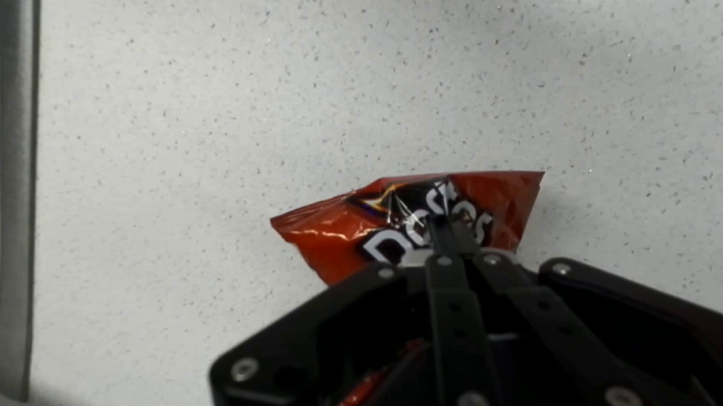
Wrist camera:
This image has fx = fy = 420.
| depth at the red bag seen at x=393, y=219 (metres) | 0.161 |
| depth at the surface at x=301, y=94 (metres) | 0.280 |
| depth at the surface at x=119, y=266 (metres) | 0.366 |
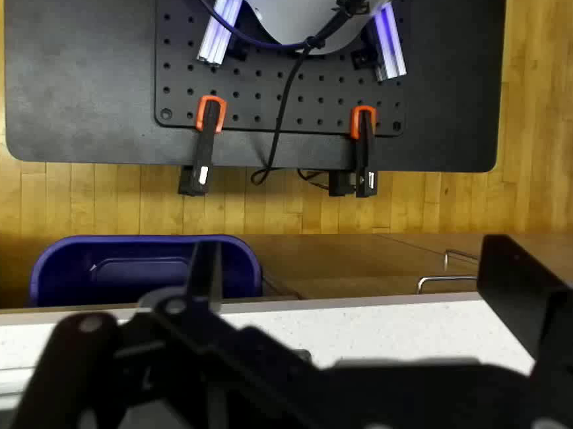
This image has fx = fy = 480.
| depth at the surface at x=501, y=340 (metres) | 0.610 |
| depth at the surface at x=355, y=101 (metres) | 0.570 |
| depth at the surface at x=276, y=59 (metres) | 0.535 |
